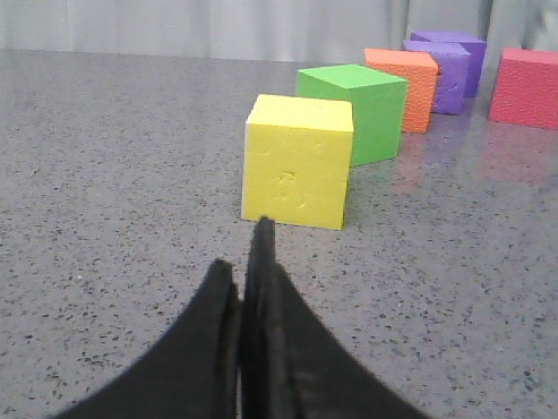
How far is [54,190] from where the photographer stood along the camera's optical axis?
13.92 inches

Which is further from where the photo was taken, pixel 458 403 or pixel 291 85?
pixel 291 85

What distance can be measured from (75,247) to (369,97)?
0.742 feet

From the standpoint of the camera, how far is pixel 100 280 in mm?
271

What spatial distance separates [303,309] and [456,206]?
0.962 feet

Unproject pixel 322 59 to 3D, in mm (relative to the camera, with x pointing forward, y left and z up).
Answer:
(750, -59, 205)

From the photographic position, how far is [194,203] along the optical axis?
0.351 meters

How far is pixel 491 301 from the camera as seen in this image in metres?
0.279

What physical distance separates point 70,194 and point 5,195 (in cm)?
4.0

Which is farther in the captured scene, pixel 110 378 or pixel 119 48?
pixel 119 48

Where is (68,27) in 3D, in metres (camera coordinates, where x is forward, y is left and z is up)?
(0.710, 0.277, 0.239)

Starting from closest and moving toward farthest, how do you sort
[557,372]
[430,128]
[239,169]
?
[557,372] < [239,169] < [430,128]

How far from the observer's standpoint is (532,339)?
0.840ft

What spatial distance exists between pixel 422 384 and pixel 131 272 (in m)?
0.145

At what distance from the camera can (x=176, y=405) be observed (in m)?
0.067

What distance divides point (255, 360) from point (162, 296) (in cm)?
17.8

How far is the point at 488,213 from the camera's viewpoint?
0.363 metres

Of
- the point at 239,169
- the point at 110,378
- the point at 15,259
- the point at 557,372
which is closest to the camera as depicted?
the point at 110,378

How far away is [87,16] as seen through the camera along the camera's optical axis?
0.701m

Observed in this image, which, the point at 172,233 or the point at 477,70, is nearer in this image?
the point at 172,233

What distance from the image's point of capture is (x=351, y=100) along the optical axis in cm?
39.0

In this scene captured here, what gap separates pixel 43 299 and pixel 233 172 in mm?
176

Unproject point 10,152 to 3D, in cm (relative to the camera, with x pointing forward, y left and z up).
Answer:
(40.5, 20.0, 4.3)
